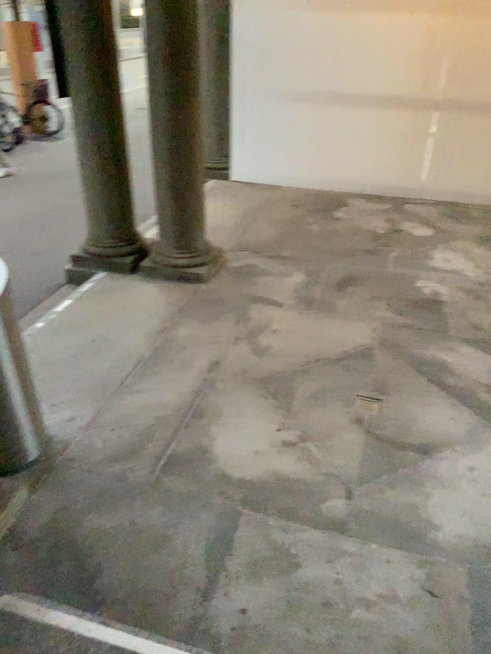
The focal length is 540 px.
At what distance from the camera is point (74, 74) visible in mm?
4176

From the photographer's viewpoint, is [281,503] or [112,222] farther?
[112,222]

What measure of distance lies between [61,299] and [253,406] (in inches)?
80.9

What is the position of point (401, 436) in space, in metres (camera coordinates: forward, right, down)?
(3.02, 0.88, 0.65)

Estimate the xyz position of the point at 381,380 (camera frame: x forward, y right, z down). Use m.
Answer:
(3.46, 0.87, 0.39)

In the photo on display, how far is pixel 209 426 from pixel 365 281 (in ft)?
7.35

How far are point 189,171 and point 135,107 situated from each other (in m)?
0.63

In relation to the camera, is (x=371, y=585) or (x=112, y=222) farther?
(x=112, y=222)

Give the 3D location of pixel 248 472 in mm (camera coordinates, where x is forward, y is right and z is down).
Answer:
(2773, 18, 782)

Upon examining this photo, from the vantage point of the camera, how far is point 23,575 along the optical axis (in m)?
2.27

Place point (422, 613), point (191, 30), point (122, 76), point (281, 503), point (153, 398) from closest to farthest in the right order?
point (422, 613), point (281, 503), point (153, 398), point (191, 30), point (122, 76)

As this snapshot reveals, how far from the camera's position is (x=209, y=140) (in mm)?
4293

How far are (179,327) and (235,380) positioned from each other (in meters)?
0.76

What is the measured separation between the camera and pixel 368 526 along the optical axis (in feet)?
8.20

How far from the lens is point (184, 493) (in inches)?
104

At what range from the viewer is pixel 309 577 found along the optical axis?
2270 mm

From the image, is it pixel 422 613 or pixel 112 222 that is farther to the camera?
pixel 112 222

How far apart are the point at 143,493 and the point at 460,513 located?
4.99 feet

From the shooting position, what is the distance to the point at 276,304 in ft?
14.1

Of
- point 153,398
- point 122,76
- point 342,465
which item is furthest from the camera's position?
point 122,76

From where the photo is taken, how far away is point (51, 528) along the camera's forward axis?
2453mm

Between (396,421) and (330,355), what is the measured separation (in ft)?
2.40

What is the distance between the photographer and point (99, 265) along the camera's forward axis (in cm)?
482
